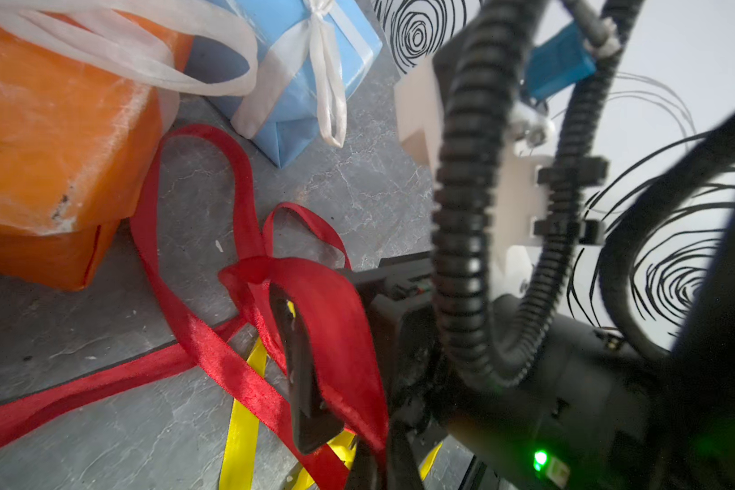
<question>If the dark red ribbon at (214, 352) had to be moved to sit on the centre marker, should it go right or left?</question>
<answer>right</answer>
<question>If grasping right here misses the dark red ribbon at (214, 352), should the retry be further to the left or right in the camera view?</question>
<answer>left</answer>
